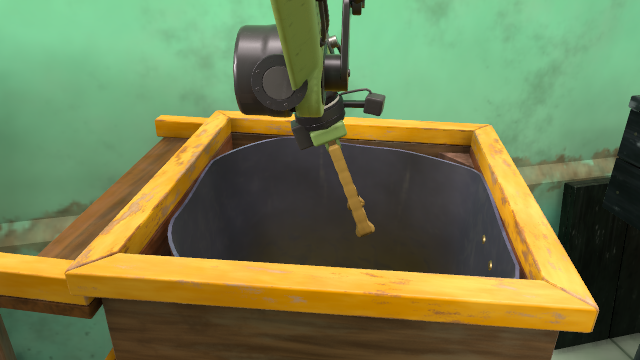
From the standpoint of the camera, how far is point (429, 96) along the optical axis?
3.539 ft

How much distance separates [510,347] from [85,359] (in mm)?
1003

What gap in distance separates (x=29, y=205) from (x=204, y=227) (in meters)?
0.49

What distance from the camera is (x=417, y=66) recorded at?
1041 millimetres

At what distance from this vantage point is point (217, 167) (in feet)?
2.46

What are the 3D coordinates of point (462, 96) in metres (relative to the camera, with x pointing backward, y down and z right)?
(-1.099, -0.186, 0.318)

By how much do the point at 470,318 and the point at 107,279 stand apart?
324 mm

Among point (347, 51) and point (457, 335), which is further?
point (347, 51)

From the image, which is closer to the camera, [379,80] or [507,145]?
[379,80]

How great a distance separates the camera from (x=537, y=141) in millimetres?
1204

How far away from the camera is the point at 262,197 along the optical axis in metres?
0.84

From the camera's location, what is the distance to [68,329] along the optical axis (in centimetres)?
107.4

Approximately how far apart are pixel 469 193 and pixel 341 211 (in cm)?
23.1

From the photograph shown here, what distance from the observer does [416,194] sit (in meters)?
0.81

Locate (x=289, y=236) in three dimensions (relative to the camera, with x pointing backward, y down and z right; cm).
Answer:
(-88.4, 10.1, -5.5)

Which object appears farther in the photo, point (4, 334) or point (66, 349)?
point (66, 349)

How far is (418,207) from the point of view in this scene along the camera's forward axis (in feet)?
2.66

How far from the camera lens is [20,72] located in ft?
2.83

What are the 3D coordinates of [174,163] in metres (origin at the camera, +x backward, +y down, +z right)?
(-0.661, -0.022, -0.195)

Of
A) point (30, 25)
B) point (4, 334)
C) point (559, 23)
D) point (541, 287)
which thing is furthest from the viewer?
point (559, 23)

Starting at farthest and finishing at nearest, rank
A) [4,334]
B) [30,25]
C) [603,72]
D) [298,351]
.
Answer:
[603,72], [4,334], [30,25], [298,351]

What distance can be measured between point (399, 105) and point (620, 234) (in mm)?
716

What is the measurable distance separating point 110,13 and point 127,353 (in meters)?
0.61
